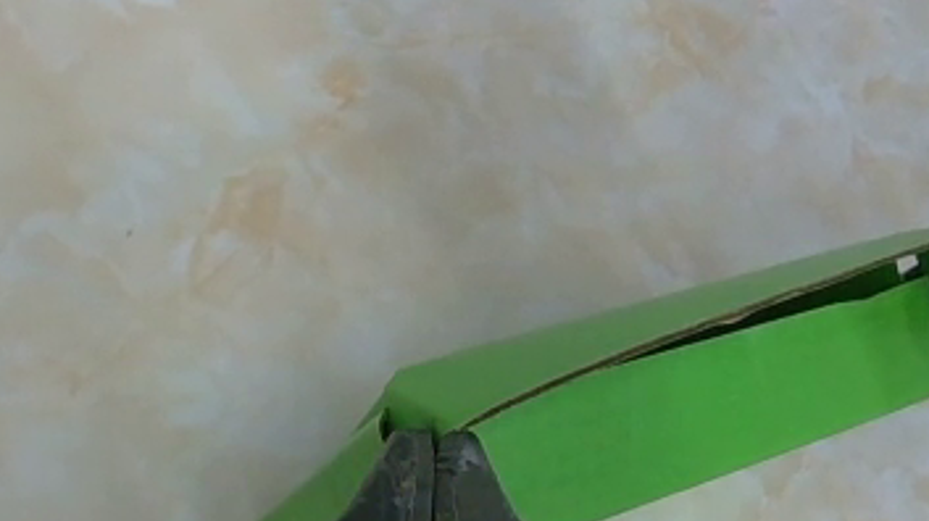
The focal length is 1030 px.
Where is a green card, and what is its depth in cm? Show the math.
Pixel: (606, 414)
Edge pixels: (612, 313), (662, 495)
Apparent size = sqrt((662 - 612)^2 + (495 - 313)^2) = 189 px
Actual size ≈ 3.3 cm
Depth = focal length * actual size / apparent size = 1030 * 3.3 / 189 = 18.0 cm
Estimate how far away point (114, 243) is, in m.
0.234
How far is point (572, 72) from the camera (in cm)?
30.7
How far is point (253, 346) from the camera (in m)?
0.238
